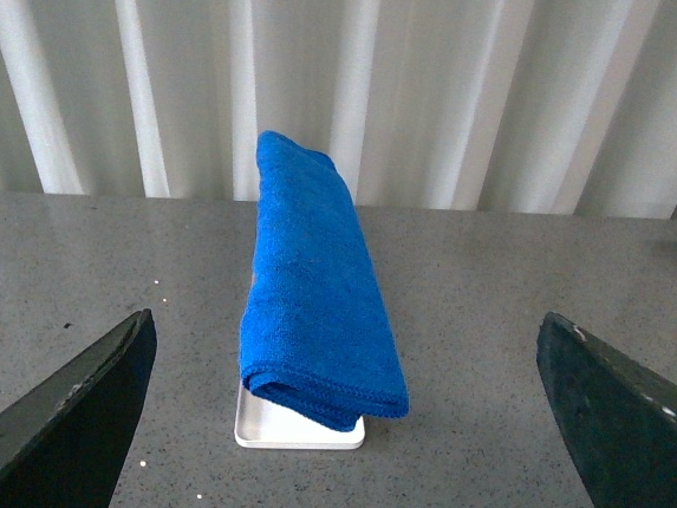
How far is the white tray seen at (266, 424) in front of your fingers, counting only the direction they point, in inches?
7.1
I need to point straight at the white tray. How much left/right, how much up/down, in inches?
left by 1.4 / down by 10.4
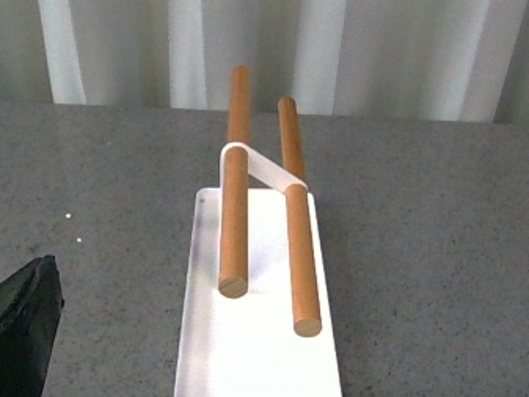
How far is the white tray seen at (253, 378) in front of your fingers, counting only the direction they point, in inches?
7.9
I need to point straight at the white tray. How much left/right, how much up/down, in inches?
left by 0.3 / down by 10.3
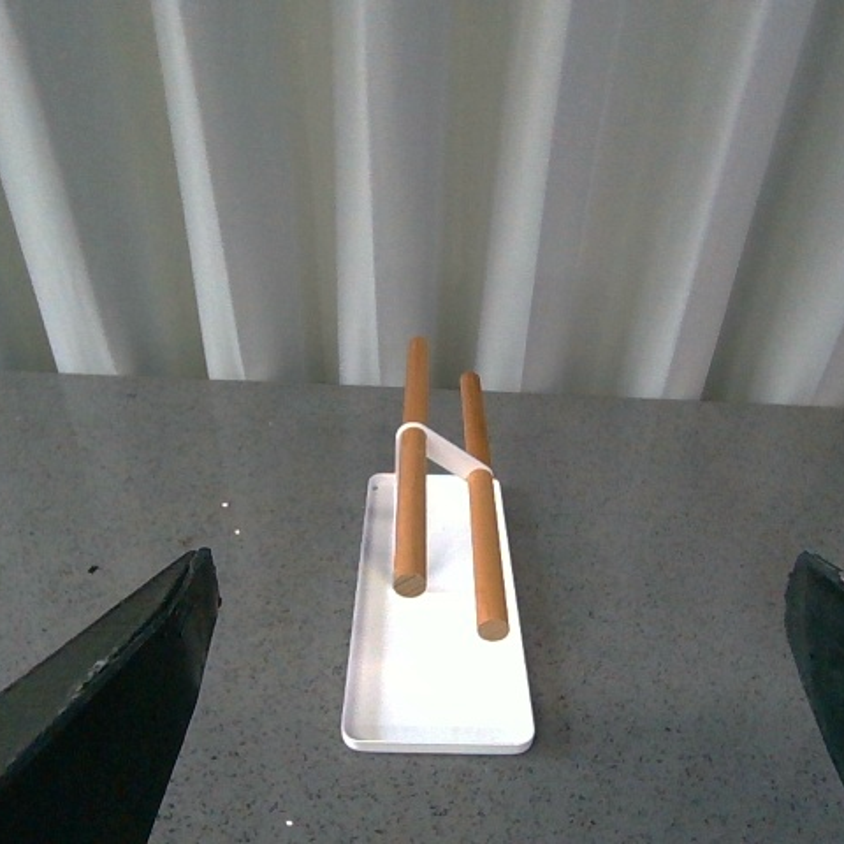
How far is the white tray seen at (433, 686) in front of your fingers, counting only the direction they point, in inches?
8.0
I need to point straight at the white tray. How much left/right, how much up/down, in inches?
left by 0.3 / down by 10.4
